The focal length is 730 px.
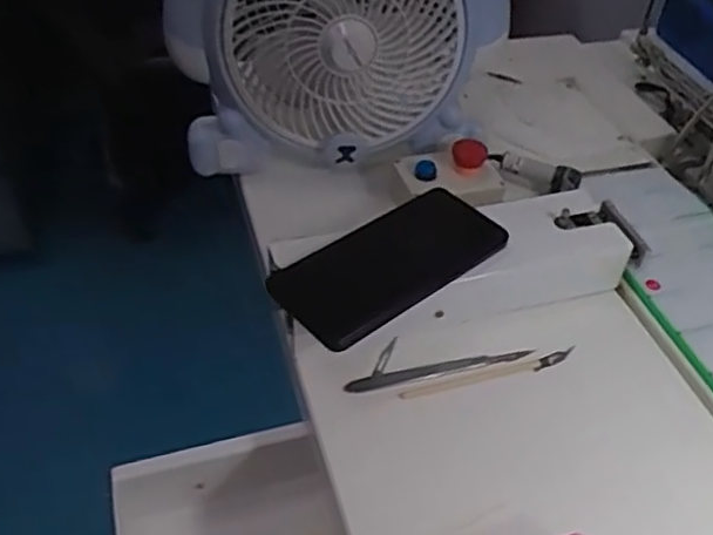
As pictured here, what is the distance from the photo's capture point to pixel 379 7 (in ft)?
1.835

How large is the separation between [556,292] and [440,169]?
0.144 meters

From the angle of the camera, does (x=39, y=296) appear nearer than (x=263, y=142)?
No

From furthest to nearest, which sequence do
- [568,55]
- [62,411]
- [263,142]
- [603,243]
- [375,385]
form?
[62,411] > [568,55] > [263,142] > [603,243] > [375,385]

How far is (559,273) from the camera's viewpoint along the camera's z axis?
0.530 meters

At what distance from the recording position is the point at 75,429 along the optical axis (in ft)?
5.607

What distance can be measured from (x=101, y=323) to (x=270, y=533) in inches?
46.84

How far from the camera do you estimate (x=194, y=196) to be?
1533 mm

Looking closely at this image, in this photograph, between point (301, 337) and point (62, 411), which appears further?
point (62, 411)

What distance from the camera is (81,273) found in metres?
1.598

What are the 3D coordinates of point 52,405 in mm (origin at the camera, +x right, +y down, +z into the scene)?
(-686, 311, 1689)

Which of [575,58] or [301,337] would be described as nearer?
[301,337]

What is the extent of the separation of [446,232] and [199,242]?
109.4 cm

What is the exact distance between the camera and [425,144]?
63.9 cm

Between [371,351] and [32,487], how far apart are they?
151.4 centimetres

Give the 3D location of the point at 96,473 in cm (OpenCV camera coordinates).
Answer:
(-60.3, 47.8, 173.3)

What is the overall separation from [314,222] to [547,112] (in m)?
0.310

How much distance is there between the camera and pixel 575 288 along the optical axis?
0.540 m

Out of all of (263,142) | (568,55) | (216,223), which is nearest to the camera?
(263,142)

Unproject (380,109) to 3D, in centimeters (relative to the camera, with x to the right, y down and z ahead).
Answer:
(2.0, -13.3, 61.8)

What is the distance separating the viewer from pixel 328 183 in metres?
0.653

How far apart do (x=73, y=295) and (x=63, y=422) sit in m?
0.319

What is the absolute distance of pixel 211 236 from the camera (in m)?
1.535
